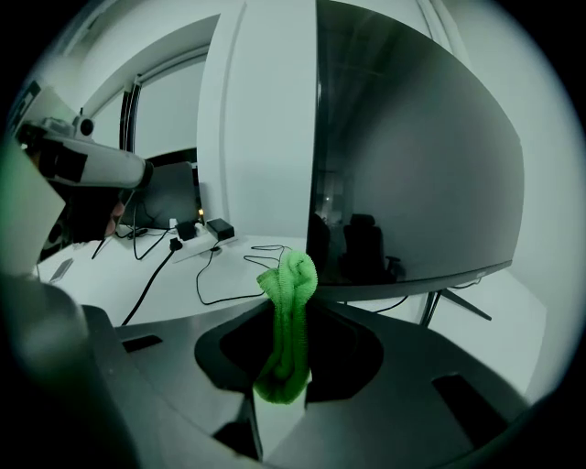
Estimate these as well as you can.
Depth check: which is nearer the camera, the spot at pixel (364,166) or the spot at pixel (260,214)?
spot at pixel (364,166)

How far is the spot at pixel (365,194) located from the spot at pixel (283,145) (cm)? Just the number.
44.8

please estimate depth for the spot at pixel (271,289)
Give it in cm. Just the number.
9.6

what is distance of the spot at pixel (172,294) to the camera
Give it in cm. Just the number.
21.0

